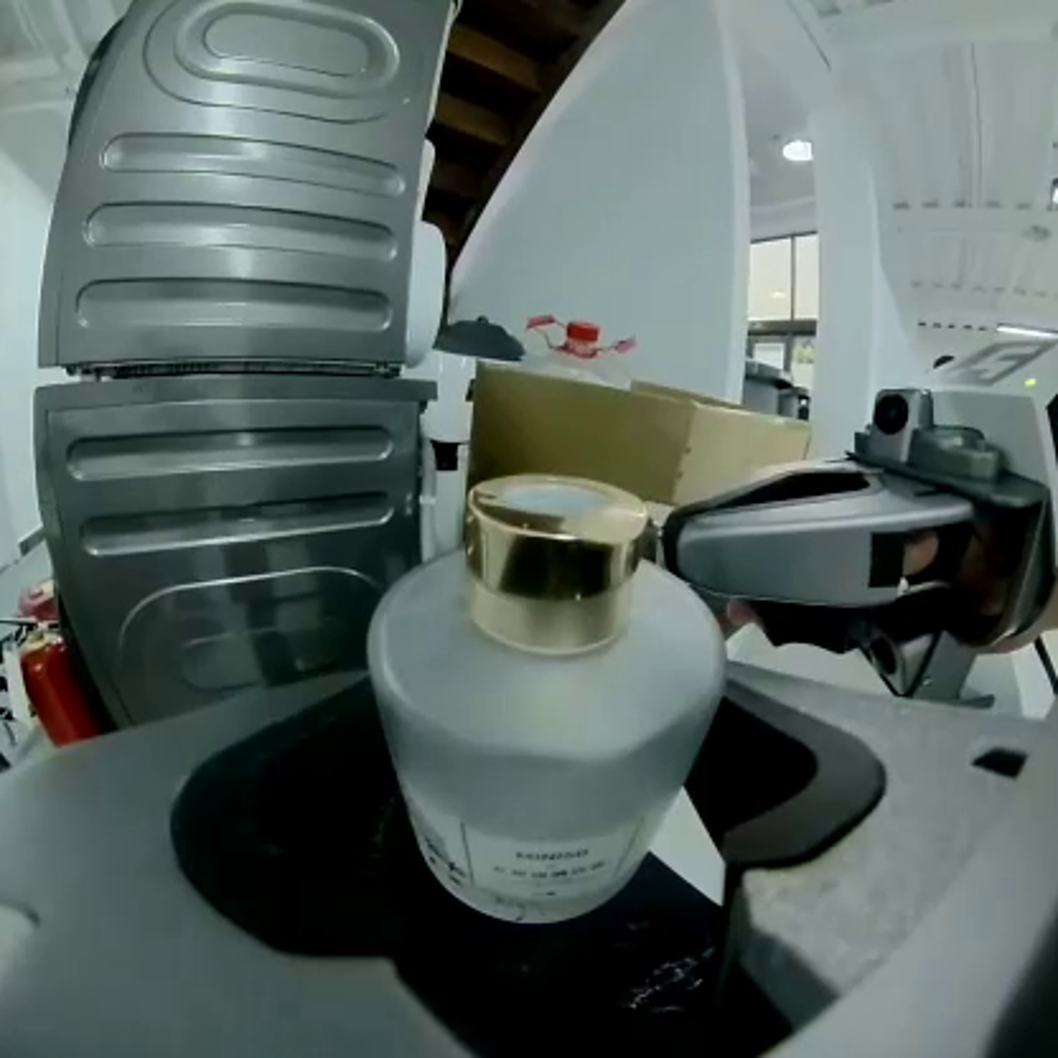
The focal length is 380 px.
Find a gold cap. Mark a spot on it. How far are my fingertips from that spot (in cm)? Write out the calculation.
Where the fingertips would meet: at (573, 662), depth ≈ 11.0 cm
Gold cap: at (555, 548), depth ≈ 5.2 cm
Forward = object depth - fingertip depth = 5.2 - 11.0 = -5.8 cm
Right of the fingertips ≈ -0.7 cm
Down from the fingertips ≈ -4.5 cm
Straight-line distance = √(forward² + right² + down²) = √((-5.8)² + (-0.7)² + (-4.5)²) = 7.4 cm
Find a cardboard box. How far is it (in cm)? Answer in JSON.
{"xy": [675, 448], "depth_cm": 48.0}
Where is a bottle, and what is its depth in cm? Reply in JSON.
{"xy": [550, 675], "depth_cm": 5.4}
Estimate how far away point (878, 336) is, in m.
1.244
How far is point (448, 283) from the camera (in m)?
2.221
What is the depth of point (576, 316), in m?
1.365
